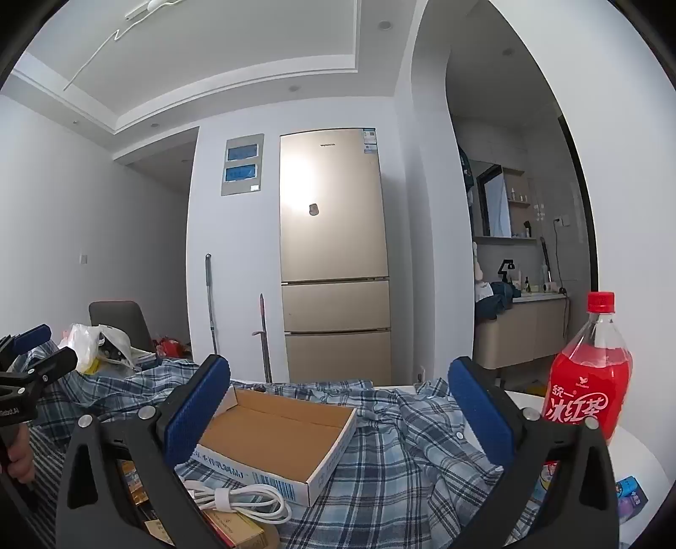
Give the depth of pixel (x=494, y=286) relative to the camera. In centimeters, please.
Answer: Maybe 128.8 centimeters.
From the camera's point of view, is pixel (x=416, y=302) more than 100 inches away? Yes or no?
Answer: No.
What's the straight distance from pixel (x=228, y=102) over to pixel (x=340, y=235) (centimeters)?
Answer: 163.3 centimeters or so.
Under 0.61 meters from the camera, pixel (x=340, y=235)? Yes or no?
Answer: No.
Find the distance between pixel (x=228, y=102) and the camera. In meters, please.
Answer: Looks like 1.655 meters.
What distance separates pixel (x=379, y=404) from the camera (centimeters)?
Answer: Roughly 41.5 centimeters from the viewpoint.
